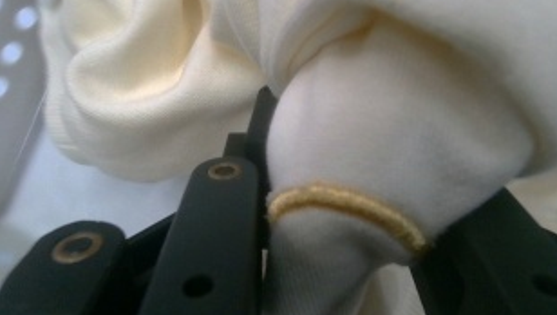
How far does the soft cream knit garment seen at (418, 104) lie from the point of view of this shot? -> It's roughly 6.2 centimetres from the lens.
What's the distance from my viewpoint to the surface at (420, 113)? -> About 6.2 centimetres.
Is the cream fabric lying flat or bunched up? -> It is bunched up in loose folds.
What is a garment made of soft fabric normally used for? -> It is normally worn on the body as clothing.
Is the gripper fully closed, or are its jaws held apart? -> Its jaws are held apart, with cream fabric between them.
